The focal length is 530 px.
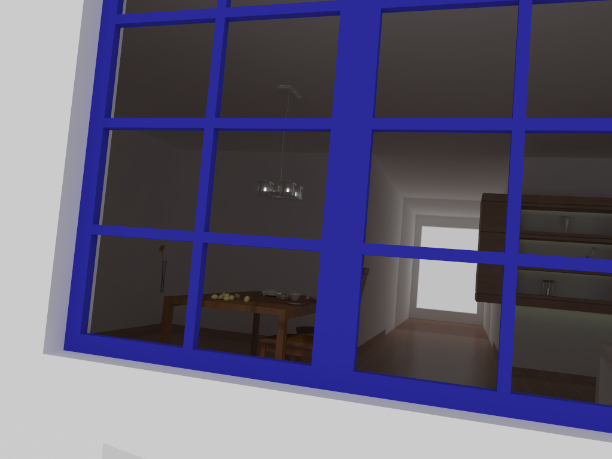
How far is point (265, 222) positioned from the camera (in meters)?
6.97

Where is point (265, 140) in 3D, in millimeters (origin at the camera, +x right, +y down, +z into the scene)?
(-485, -1072, 6424)

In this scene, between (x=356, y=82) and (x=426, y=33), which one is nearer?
(x=356, y=82)

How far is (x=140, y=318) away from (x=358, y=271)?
19.2 ft

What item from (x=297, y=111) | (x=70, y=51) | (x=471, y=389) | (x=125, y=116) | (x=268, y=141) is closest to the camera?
(x=471, y=389)

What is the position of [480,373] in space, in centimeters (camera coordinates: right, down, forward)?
(196, 161, 595)

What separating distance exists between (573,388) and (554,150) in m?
2.51

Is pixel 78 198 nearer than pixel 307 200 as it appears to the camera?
Yes

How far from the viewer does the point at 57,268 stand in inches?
62.7

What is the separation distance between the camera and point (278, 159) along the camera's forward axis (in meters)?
7.00

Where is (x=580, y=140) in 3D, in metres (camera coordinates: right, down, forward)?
(2.72, -0.88, 5.26)

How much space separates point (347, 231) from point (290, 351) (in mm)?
2500

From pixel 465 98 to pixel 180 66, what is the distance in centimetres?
230

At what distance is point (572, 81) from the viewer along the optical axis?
149 inches

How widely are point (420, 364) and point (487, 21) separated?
4.20 metres

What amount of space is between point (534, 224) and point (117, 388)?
5491 mm

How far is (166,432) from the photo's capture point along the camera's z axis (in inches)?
56.0

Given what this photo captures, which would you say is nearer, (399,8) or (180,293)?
(399,8)

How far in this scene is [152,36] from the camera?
3.62 metres

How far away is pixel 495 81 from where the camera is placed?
12.8 feet

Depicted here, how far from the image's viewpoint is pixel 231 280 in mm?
7033

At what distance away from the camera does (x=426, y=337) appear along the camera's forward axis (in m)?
8.94

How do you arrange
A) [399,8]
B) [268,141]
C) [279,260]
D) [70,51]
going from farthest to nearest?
[279,260]
[268,141]
[70,51]
[399,8]
